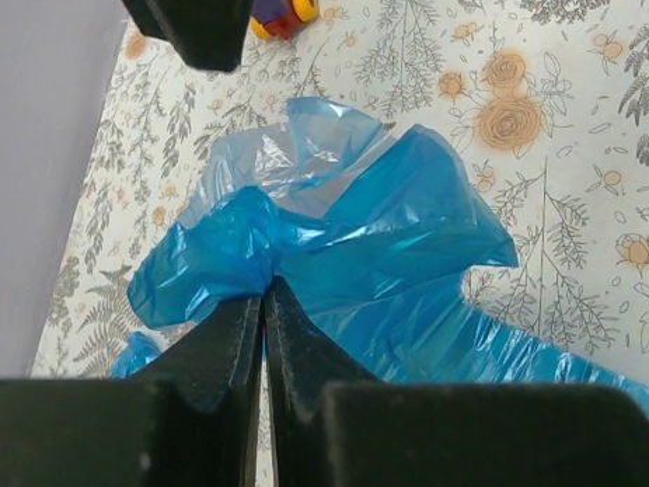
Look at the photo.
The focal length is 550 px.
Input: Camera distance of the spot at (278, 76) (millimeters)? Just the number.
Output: 512
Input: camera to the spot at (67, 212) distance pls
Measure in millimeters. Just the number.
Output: 623
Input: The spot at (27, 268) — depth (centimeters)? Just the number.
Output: 59.0
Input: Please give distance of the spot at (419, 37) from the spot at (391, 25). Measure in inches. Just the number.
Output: 1.2
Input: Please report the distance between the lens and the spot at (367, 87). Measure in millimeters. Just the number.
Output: 461
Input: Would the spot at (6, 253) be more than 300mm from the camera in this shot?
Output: yes
